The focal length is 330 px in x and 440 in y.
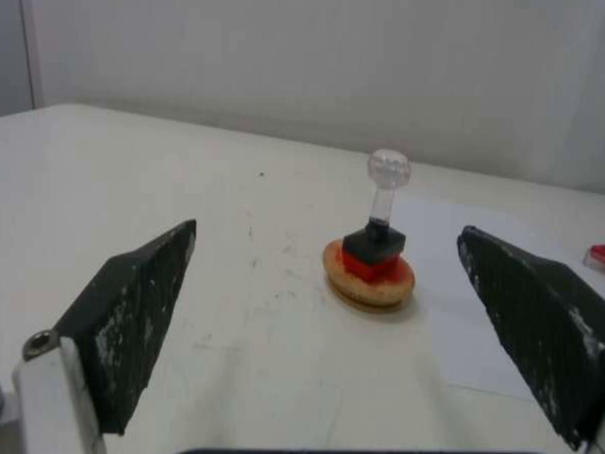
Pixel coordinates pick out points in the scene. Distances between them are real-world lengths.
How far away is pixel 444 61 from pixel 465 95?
6.4 cm

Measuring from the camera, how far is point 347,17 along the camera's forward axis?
0.556 meters

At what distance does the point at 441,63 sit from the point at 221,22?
0.387 metres

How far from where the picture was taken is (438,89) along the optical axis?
58.8 centimetres

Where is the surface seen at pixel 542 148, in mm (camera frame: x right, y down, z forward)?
(455, -112, 621)

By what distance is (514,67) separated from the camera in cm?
57.9

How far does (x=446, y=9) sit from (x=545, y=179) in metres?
0.321

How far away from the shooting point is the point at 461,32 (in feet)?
1.841

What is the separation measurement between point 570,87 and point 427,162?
26.6 centimetres

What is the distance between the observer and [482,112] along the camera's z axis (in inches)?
23.64

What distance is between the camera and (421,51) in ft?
1.870

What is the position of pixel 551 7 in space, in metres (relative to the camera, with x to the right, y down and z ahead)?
(0.413, -0.273, 0.545)

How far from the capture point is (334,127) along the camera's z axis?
60.7 centimetres

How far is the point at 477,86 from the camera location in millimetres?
587

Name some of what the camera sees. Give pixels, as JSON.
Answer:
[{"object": "stamp", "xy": [380, 218]}]
